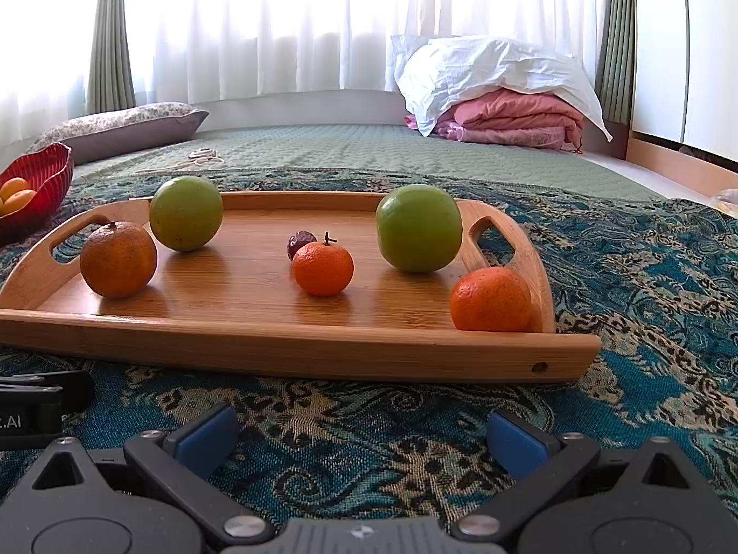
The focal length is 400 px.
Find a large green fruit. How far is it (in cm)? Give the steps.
Location: (417, 217)
Edges: (419, 184), (419, 272)
Size in the image = 272 - 184 = 88 px
Actual size: about 5.7 cm
Distance = focal length * actual size / size in the image = 400 * 5.7 / 88 = 25.9 cm
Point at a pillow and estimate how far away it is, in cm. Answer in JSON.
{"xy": [97, 137], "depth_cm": 104.5}
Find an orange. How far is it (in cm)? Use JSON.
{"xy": [492, 297], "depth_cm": 18.4}
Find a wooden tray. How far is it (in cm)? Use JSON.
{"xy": [226, 304], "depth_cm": 22.6}
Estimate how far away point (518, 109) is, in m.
1.130
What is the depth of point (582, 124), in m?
1.151
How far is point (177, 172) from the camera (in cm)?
60.5
